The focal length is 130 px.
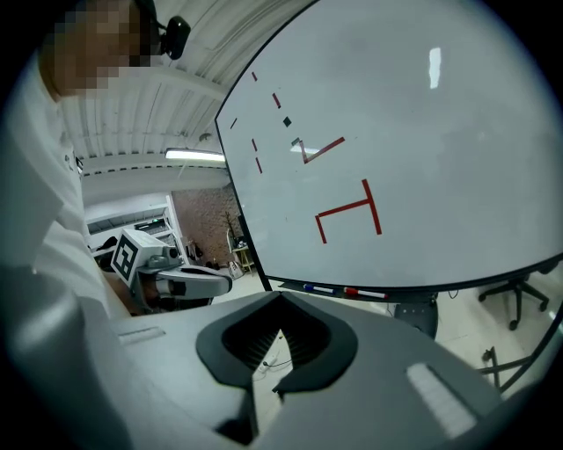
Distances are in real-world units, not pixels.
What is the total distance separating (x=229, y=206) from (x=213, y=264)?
2434 mm

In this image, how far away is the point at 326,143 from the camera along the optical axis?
274mm

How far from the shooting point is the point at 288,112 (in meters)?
0.309

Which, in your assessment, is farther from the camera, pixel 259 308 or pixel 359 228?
pixel 359 228

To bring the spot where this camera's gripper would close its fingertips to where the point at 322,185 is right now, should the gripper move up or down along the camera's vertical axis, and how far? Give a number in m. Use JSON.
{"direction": "up", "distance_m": 0.152}

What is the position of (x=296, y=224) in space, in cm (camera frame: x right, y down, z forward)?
(4.2, 0.0, 40.6)

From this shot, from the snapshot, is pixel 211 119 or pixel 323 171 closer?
pixel 323 171

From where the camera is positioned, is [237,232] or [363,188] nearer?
[363,188]

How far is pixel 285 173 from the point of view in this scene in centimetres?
38.1

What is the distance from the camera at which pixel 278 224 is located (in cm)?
45.9

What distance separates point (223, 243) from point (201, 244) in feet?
4.865

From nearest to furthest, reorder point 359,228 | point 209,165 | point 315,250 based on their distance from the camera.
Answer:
1. point 359,228
2. point 315,250
3. point 209,165

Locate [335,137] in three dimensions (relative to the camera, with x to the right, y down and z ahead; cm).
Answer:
(12.0, -19.7, 25.6)

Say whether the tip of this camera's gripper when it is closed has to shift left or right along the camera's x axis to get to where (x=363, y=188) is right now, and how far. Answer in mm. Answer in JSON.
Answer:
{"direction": "right", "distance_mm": 180}

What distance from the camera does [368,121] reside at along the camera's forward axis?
199 mm

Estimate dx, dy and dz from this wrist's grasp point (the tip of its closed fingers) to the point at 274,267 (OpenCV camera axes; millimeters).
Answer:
(-24, 129, 435)

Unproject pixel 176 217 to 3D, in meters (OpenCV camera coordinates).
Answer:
(-4.590, -0.305, 4.851)

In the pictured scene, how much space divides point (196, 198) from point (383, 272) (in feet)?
18.333

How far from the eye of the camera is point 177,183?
2515mm

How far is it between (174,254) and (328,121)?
1.378 feet

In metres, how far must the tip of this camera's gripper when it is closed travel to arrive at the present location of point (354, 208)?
0.257

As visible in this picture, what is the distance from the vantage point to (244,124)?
0.438 meters

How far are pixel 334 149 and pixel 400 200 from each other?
17.8 cm

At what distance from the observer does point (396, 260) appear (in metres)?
0.234

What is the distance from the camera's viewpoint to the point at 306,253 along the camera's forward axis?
40.6 centimetres

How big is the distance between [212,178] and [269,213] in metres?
3.548

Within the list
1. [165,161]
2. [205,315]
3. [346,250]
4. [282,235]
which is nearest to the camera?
[205,315]
